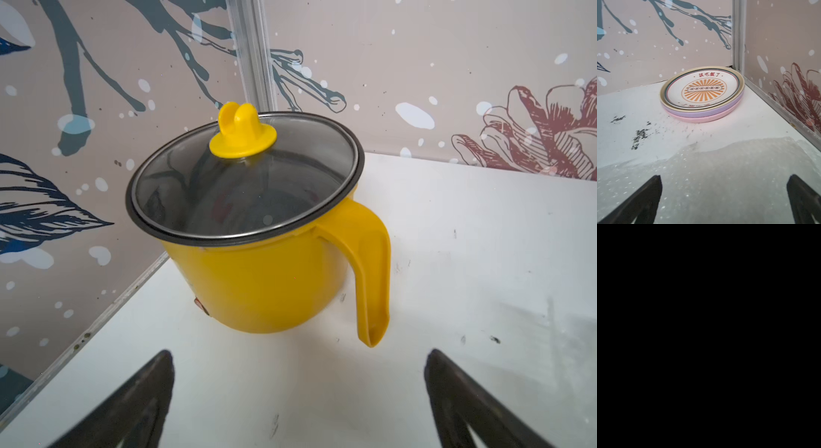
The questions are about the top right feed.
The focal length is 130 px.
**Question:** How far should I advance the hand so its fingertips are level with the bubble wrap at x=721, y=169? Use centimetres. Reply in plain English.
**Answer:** The along-axis distance from the fingertips to the bubble wrap at x=721, y=169 works out to 7.3 centimetres.

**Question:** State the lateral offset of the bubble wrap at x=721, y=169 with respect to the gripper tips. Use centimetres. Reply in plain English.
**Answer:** Laterally, the bubble wrap at x=721, y=169 lies away from the gripper tips by 0.7 centimetres left.

